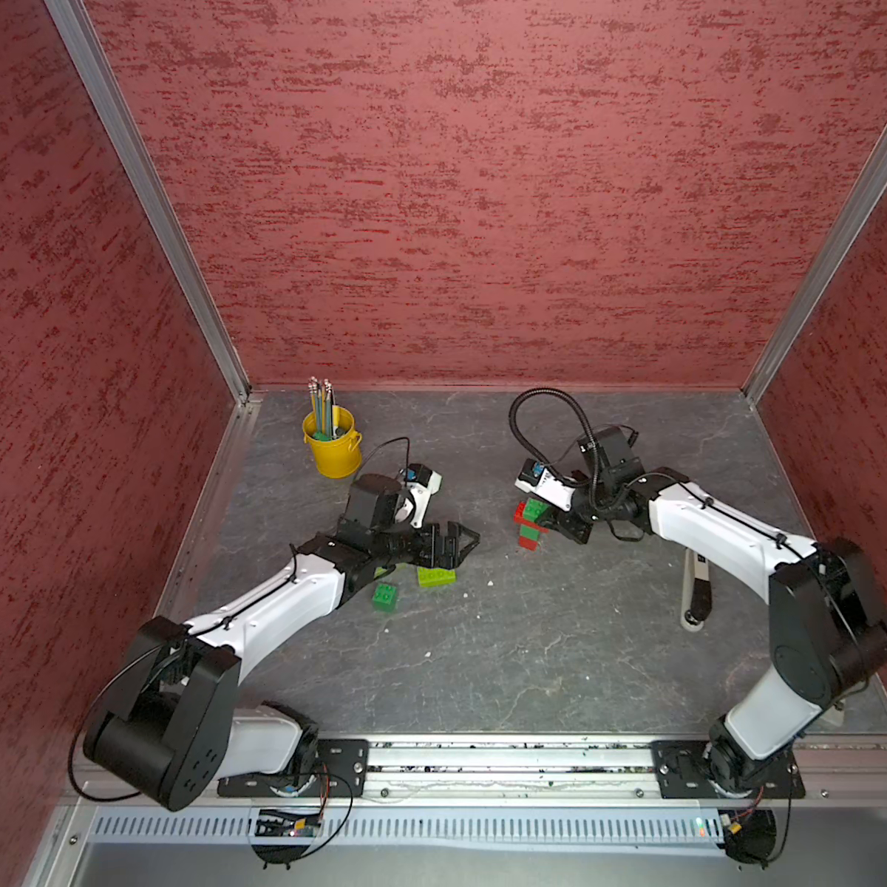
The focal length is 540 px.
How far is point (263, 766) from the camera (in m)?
0.600
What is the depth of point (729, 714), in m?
0.657
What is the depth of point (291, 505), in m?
1.040
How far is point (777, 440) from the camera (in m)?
1.194
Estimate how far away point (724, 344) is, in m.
1.166
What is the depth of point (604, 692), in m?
0.827
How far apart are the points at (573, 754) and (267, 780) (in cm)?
42.0
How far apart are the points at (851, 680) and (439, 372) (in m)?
0.943
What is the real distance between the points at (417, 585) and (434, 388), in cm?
50.3
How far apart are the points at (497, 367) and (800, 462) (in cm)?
66.4
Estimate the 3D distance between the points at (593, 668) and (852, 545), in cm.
47.2
